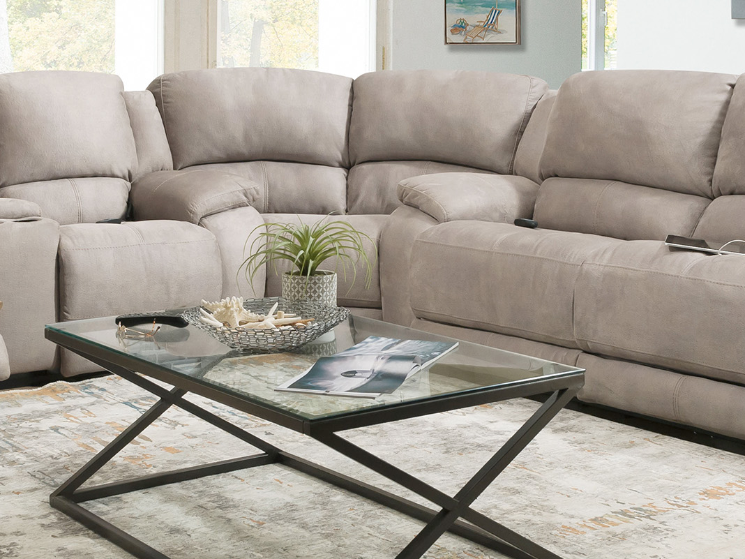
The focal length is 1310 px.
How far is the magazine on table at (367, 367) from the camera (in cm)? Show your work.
Edge pixels: (277, 387), (457, 342)
Actual span ≈ 36.7 cm
Span in the image = √((457 - 277)² + (387 - 342)²) = 186 px
Depth = focal length × actual span / span in the image = 1310 × 36.7 / 186 = 258.5 cm
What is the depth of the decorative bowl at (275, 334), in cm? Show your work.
Edge pixels: (183, 313), (346, 320)
Actual span ≈ 35.1 cm
Span in the image = √((346 - 183)² + (320 - 313)²) = 163 px
Depth = focal length × actual span / span in the image = 1310 × 35.1 / 163 = 282.1 cm
